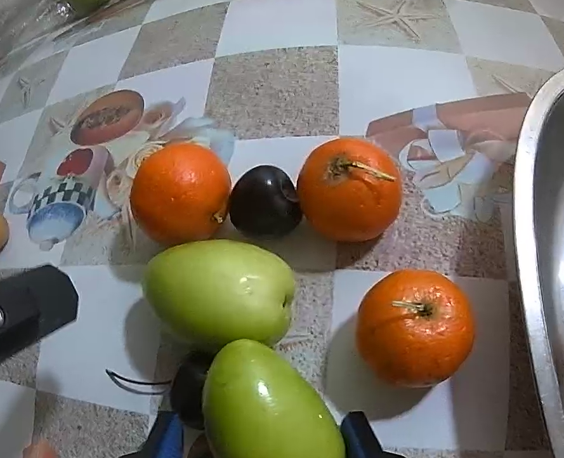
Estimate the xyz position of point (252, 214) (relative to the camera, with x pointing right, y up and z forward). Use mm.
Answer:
(-11, 5, 143)

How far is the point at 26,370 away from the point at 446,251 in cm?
19.9

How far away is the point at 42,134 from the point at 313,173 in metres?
0.202

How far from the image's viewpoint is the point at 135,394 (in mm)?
138

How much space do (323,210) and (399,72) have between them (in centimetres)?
10.1

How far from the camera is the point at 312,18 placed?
21.0 centimetres

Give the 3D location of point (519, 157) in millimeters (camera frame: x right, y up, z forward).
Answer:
(81, 29, 115)

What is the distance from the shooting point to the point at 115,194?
18.4cm

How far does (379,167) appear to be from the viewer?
0.126 meters

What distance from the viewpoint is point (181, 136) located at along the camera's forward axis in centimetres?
19.0

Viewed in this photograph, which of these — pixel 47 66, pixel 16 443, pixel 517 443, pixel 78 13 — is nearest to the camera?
pixel 517 443

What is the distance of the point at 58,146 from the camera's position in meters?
0.215

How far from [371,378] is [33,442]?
15.8 centimetres

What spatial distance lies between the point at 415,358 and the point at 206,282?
0.213ft

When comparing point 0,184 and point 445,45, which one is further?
point 0,184

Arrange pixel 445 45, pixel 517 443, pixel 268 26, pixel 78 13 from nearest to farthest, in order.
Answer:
pixel 517 443, pixel 445 45, pixel 268 26, pixel 78 13

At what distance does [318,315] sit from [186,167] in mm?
71

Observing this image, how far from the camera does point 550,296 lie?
115mm

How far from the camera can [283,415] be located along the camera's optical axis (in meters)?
0.090

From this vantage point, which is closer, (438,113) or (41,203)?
(438,113)

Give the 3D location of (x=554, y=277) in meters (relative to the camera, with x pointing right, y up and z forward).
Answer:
(0.104, -0.012, 0.122)

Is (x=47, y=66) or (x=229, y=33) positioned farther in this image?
(x=47, y=66)

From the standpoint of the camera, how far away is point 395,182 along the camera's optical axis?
0.420ft
